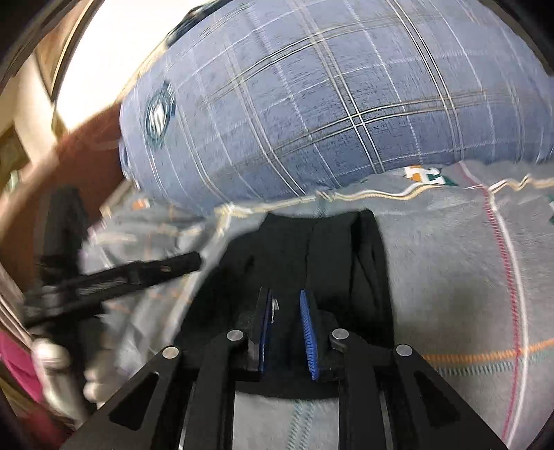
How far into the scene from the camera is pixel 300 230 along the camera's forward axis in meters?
0.204

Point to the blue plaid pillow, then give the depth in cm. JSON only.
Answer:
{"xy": [329, 104], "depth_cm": 28.1}

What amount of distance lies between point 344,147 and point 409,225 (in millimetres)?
179

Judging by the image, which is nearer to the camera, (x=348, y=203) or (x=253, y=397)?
(x=253, y=397)

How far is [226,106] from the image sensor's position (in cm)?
33.8

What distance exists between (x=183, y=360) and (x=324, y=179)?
35.1 cm

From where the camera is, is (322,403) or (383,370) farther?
(322,403)

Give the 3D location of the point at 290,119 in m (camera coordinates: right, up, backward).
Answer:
(0.013, 0.196, -0.315)

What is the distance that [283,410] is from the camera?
5.21 inches

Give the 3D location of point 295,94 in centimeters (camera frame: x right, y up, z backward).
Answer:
(2.1, 23.2, -29.0)

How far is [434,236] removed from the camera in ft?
0.571

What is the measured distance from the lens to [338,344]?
7.6 centimetres

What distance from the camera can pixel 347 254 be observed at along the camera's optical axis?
0.164 metres

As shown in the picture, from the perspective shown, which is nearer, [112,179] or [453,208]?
[453,208]

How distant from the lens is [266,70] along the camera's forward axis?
0.282 m

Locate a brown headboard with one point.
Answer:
(80, 149)

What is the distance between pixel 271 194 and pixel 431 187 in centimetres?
28.9

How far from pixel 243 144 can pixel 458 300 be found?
1.295 ft

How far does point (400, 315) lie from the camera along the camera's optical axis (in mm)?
146
